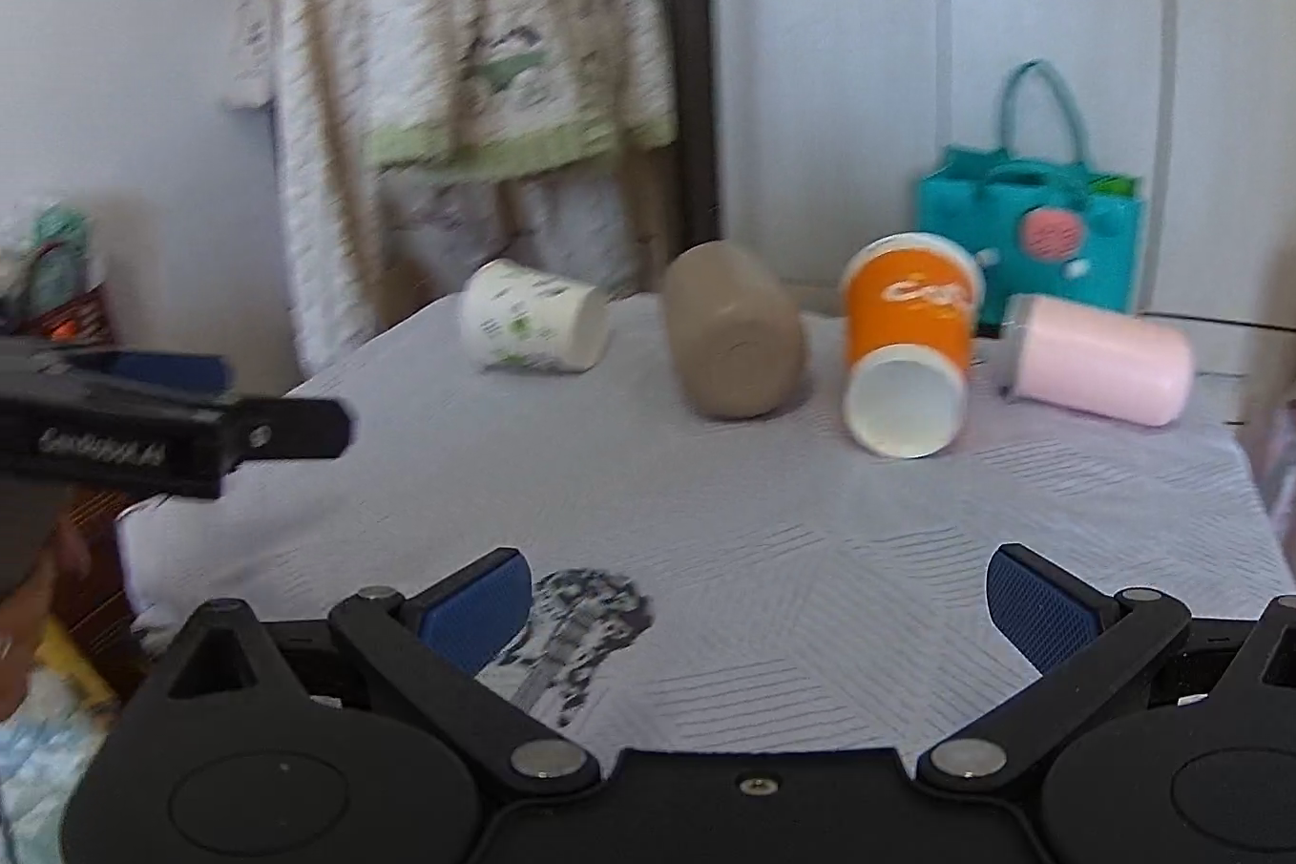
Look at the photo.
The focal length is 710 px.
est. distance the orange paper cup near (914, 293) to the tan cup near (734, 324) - 9.8 cm.
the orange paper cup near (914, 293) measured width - 6.5 cm.
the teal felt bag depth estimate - 80.6 cm.
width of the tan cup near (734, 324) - 6.9 cm.
